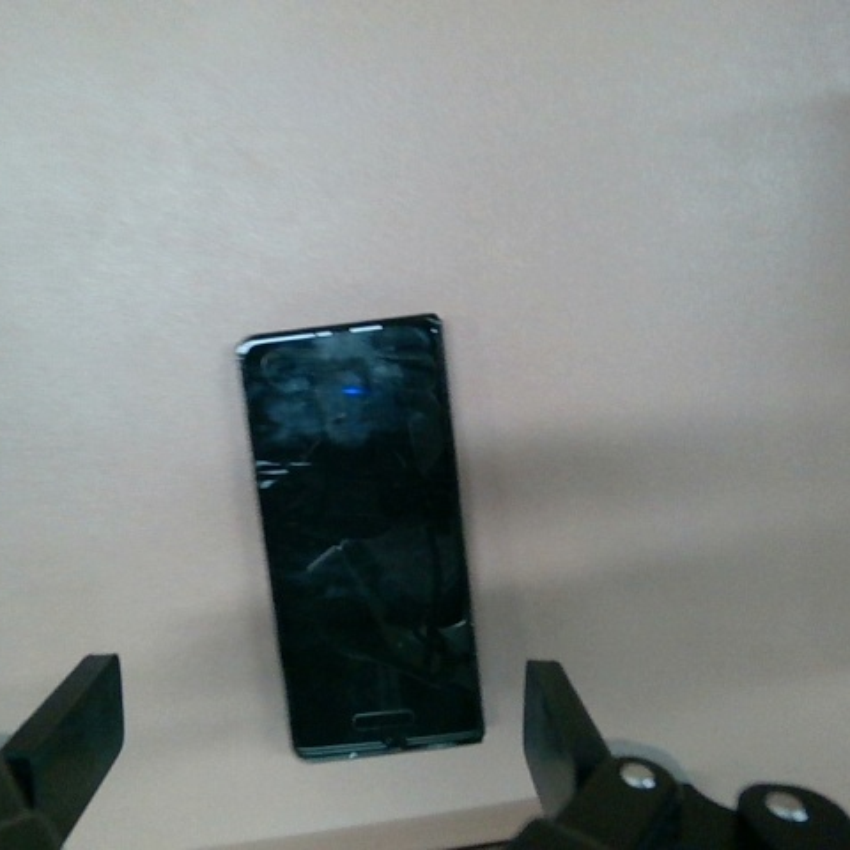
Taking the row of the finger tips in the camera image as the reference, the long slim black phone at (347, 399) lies above it.
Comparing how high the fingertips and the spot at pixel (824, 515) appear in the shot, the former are lower.
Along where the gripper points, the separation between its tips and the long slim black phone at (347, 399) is 0.083 m.
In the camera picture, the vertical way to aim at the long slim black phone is up.
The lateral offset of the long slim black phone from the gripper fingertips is 0.002 m right.
